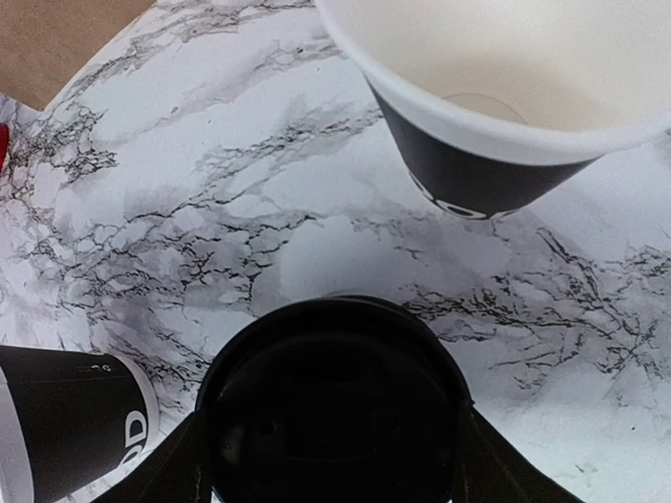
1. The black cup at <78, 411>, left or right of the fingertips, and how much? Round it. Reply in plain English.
Laterally, the black cup at <78, 411> lies away from the gripper tips by 11 cm to the left.
